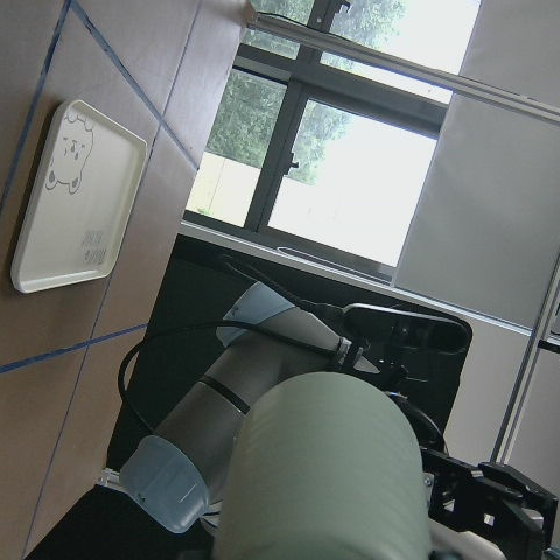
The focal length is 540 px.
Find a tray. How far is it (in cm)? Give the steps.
Position in the image: (93, 160)
Opposite edges: (55, 286), (106, 117)
Size in the image = √((106 - 55)² + (286 - 117)²) = 177 px
True size ≈ 22.2 cm
Distance = focal length · true size / size in the image = 540 · 22.2 / 177 = 67.7 cm
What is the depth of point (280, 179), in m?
2.689
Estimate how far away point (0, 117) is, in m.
0.476
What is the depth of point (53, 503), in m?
1.009
